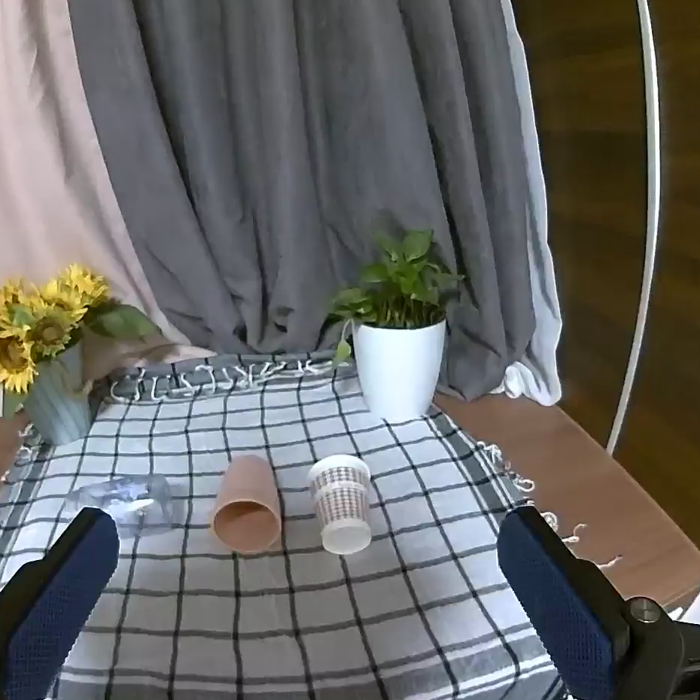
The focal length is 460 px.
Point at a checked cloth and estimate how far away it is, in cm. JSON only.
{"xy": [293, 653], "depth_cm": 36.5}
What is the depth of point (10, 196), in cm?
63.3
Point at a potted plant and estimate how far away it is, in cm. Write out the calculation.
Position in the image: (394, 311)
Edges: (370, 409), (410, 232)
Apparent span = sqrt((410 - 370)**2 + (409 - 232)**2) = 181 px
Physical span ~ 28.1 cm
Depth = focal length * physical span / apparent span = 460 * 28.1 / 181 = 71.4 cm
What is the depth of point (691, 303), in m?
0.391
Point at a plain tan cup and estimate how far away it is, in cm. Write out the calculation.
Position in the image: (248, 497)
Edges: (214, 504), (279, 504)
Apparent span = 279 - 214 = 65 px
Physical span ~ 6.8 cm
Depth = focal length * physical span / apparent span = 460 * 6.8 / 65 = 48.1 cm
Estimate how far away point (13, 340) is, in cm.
54.5
